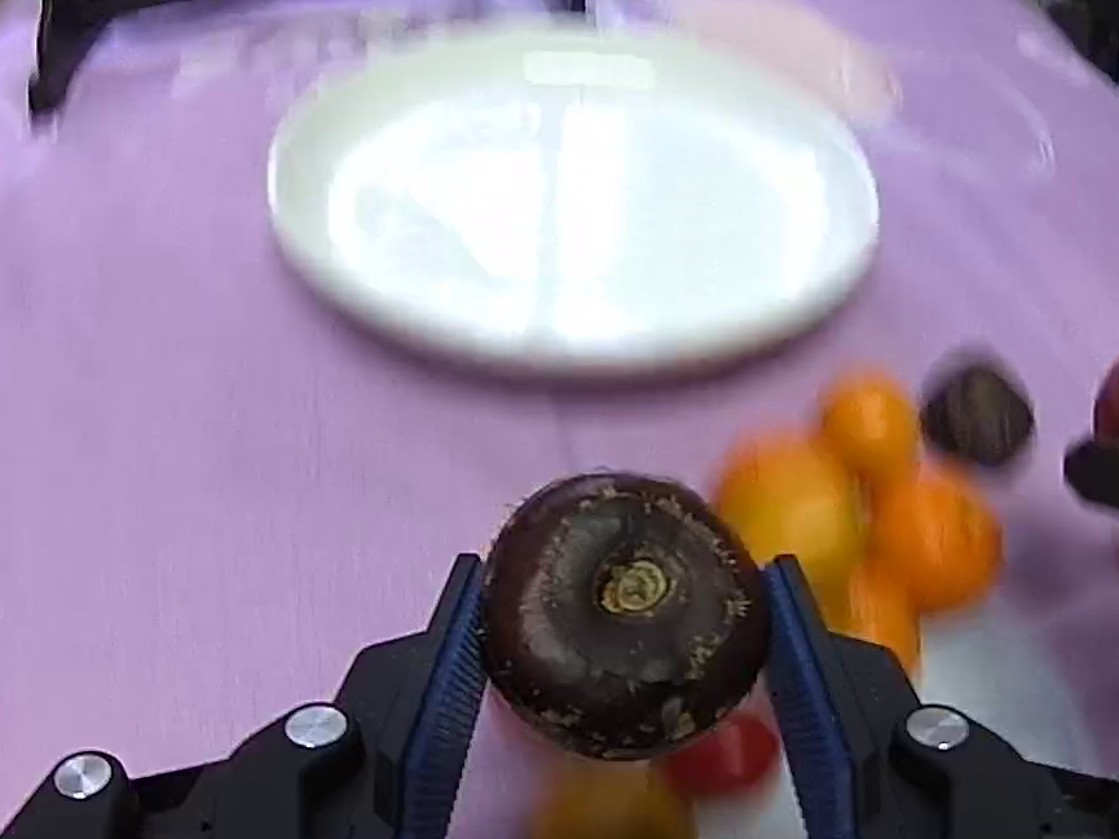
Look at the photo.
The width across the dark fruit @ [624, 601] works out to 3.9 cm.
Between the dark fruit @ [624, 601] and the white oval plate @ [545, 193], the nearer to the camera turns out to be the dark fruit.
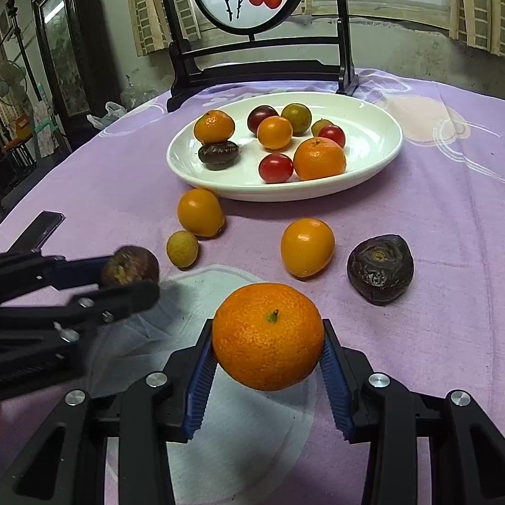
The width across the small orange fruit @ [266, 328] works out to 4.2 cm.
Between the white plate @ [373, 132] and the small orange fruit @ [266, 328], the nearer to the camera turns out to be the small orange fruit.
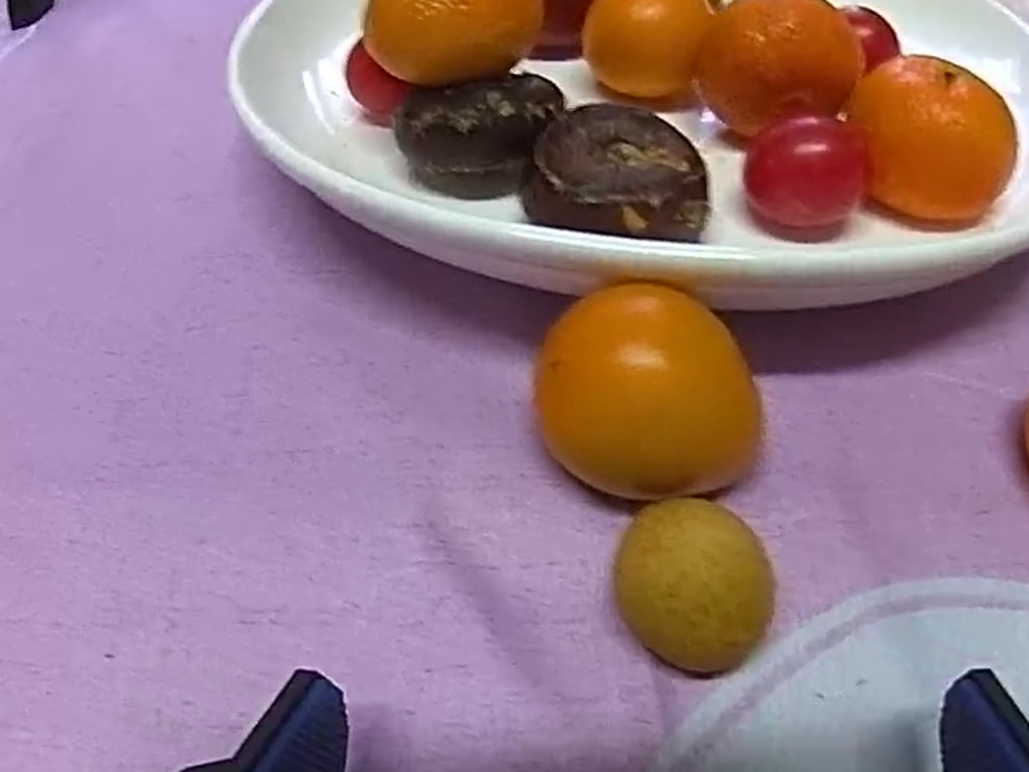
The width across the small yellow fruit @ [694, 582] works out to 2.7 cm.
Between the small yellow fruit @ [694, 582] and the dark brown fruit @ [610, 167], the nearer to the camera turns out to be the small yellow fruit.
